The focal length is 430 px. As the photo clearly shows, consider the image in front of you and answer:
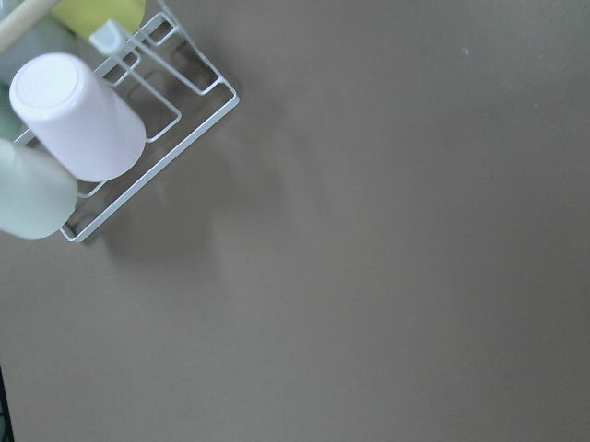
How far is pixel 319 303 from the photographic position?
40.9cm

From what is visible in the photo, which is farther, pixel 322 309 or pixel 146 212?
pixel 146 212

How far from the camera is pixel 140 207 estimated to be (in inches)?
17.53

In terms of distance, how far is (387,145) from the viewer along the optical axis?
0.419 metres

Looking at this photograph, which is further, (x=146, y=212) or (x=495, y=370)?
(x=146, y=212)

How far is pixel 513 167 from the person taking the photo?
0.400 meters

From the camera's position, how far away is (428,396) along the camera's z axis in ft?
1.264

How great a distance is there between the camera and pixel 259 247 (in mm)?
423

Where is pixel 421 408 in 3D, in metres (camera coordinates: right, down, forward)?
(0.113, 0.166, 0.385)

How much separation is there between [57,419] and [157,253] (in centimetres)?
19.4

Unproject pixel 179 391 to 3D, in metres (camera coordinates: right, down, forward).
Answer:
(-0.113, 0.164, 0.416)

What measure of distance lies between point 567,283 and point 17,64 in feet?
1.638

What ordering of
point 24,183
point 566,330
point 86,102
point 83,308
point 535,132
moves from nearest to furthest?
point 86,102 < point 24,183 < point 566,330 < point 535,132 < point 83,308

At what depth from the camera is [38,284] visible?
1.475ft

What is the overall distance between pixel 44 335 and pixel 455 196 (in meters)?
0.435

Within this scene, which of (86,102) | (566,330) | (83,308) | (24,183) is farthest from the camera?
(83,308)

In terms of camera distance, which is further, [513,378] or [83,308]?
[83,308]

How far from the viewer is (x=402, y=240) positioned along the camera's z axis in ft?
1.330

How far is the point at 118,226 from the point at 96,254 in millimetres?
37

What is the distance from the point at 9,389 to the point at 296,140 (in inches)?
15.41

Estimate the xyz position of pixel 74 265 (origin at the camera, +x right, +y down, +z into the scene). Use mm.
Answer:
(-231, 44, 447)

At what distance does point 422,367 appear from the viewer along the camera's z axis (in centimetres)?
38.9

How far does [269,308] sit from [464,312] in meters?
0.180
